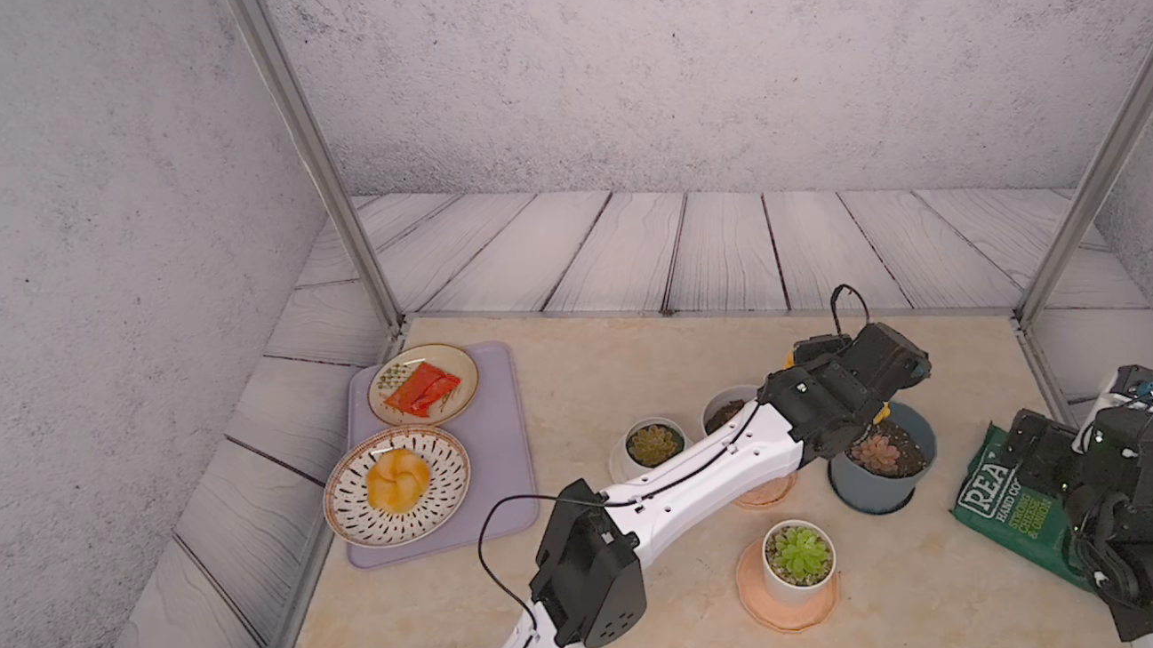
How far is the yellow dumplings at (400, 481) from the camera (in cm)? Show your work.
Opposite edges: (400, 448), (400, 514)
True span ~ 9.7 cm
Apparent span = 514 - 448 = 66 px
Focal length ~ 670 px
Depth = focal length * true span / apparent span = 670 * 9.7 / 66 = 98.5 cm
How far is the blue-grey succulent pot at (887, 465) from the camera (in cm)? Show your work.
Opposite edges: (844, 508), (930, 422)
True span ~ 16.9 cm
Apparent span = sqrt((930 - 844)**2 + (508 - 422)**2) = 122 px
Depth = focal length * true span / apparent span = 670 * 16.9 / 122 = 92.8 cm
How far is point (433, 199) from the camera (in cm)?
108.5
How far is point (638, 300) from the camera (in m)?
1.250
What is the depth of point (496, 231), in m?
1.138
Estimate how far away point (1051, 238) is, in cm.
114.3
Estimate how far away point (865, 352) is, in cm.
63.8
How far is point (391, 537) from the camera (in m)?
0.936
